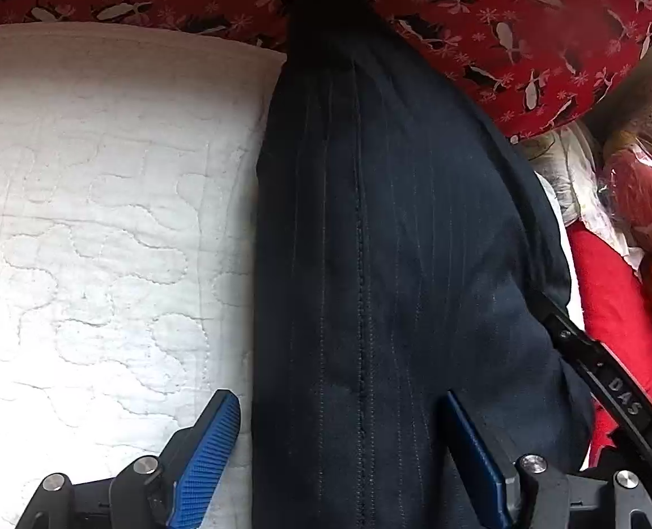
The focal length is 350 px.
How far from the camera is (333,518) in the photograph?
8.4cm

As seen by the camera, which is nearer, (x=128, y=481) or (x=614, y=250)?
(x=128, y=481)

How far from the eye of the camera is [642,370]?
0.388 m

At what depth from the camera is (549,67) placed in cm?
24.9

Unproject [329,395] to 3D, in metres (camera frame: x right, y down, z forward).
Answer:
(0.001, 0.039, 0.100)

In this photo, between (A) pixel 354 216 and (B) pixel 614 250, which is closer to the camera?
(A) pixel 354 216

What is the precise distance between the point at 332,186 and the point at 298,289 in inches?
1.59

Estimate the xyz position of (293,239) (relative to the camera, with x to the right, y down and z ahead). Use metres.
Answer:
(-0.012, -0.009, 0.125)

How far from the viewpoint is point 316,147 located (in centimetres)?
13.6

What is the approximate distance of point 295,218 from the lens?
0.418 feet

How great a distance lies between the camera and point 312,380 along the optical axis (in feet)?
0.337

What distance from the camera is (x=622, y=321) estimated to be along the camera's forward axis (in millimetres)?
399

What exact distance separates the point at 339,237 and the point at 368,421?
62 millimetres

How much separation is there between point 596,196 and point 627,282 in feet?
0.517

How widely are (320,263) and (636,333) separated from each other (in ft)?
2.002

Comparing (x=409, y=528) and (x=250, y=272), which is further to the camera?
(x=250, y=272)

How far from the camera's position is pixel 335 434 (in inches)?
3.71
